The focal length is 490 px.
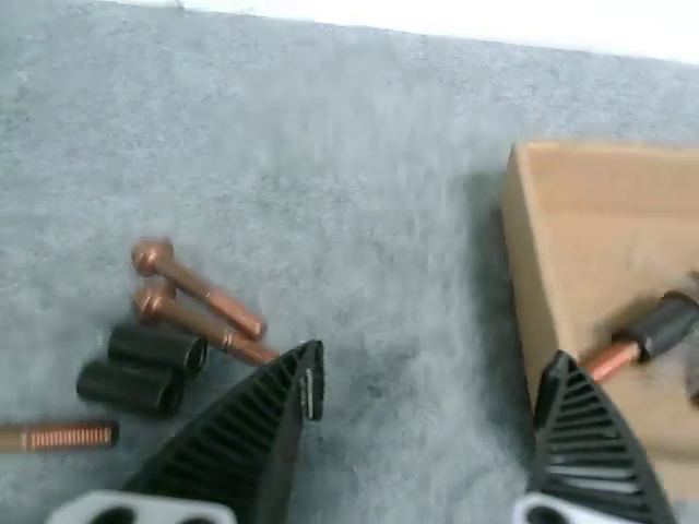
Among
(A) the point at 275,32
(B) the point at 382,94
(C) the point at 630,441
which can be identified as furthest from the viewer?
(A) the point at 275,32

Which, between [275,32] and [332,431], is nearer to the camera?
[332,431]

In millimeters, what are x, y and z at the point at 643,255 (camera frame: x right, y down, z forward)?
(138, -3, 243)

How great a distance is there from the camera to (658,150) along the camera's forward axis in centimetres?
23.7

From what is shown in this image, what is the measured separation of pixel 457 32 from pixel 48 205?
0.315 m

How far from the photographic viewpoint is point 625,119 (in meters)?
0.327

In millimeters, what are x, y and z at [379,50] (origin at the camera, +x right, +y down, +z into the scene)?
(13, -162, 378)

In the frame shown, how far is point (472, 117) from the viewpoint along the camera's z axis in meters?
0.323

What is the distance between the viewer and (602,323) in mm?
216

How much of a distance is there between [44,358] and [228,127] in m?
0.170

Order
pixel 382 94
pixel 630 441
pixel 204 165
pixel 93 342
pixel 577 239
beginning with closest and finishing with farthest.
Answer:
pixel 630 441
pixel 93 342
pixel 577 239
pixel 204 165
pixel 382 94

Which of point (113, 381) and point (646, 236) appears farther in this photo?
point (646, 236)

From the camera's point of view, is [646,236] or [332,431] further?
[646,236]

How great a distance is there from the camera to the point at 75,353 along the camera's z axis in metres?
0.201

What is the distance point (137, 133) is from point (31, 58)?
14.2cm

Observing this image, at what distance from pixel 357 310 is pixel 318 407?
10.0 centimetres

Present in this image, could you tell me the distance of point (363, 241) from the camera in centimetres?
24.6

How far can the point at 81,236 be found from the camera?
0.244 m

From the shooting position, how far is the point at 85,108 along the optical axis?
0.318m

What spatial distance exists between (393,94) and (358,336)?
0.197m

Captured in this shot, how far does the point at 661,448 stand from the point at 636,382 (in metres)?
0.026

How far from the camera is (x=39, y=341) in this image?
20.5 cm

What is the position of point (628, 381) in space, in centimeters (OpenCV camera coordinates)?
(10.6, 4.8, 19.8)
